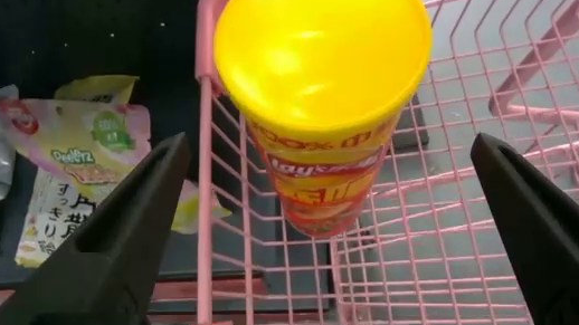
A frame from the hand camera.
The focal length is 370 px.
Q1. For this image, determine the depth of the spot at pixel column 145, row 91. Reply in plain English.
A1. 0.519 m.

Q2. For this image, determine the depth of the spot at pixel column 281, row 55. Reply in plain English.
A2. 0.109 m.

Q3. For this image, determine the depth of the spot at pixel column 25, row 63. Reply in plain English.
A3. 0.509 m.

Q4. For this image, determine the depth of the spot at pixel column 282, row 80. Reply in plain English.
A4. 0.106 m.

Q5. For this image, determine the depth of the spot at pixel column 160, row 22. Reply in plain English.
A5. 0.430 m.

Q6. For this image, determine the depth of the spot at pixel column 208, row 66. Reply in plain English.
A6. 0.234 m.

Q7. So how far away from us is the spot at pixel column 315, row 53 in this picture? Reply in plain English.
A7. Depth: 0.107 m.

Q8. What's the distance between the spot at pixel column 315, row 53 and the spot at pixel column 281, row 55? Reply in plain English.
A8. Looks like 0.010 m.

